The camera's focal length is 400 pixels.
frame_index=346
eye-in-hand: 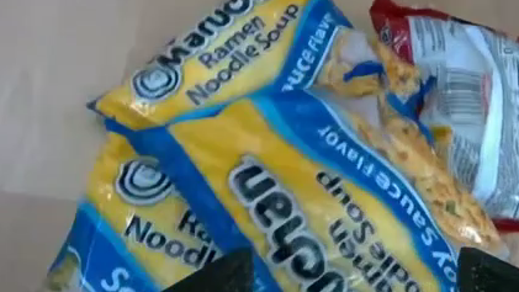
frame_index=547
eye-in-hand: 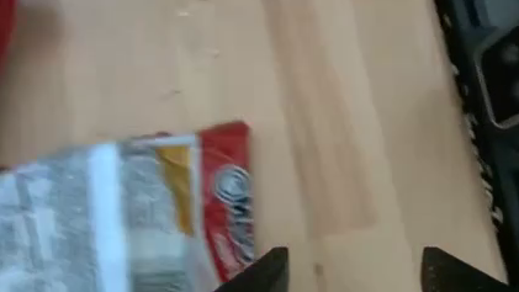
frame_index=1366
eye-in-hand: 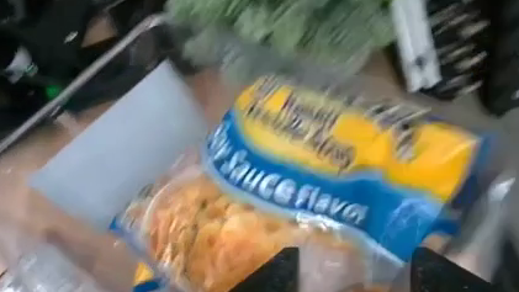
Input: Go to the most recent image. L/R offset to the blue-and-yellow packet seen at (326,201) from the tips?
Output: Left 0.7 centimetres.
